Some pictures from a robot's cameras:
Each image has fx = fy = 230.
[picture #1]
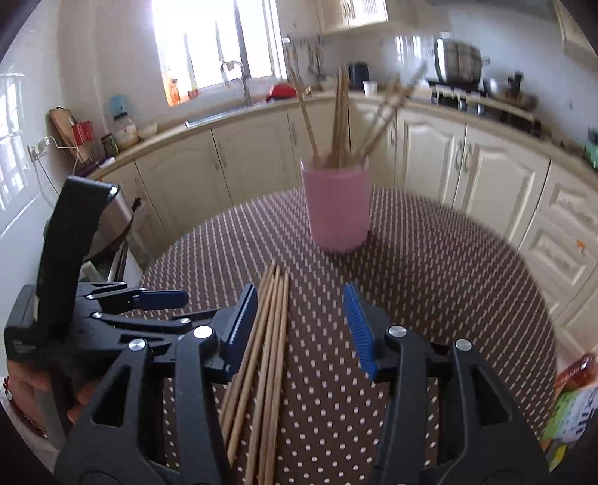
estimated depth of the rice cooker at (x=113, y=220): 22.7 inches
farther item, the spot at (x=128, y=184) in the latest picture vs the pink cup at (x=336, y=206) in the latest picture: The spot at (x=128, y=184) in the latest picture
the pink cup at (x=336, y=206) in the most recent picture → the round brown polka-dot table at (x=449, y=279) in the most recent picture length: 6.8 inches
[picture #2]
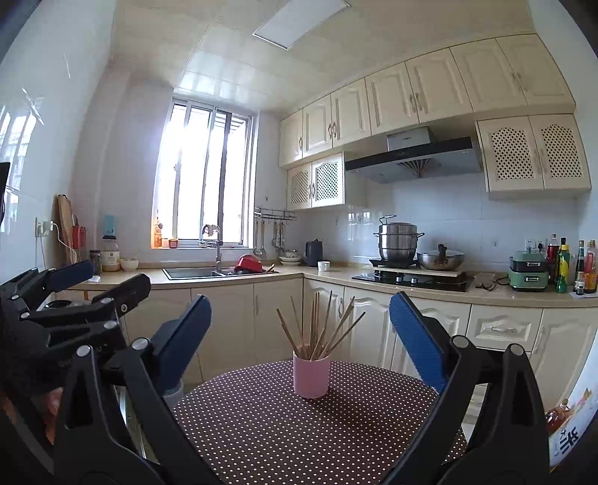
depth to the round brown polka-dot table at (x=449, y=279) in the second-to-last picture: 9.7 inches
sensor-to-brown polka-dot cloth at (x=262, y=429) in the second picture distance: 12.0 inches
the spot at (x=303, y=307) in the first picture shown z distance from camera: 10.1 inches
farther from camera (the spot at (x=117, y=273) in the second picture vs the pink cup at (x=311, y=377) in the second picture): The spot at (x=117, y=273) in the second picture
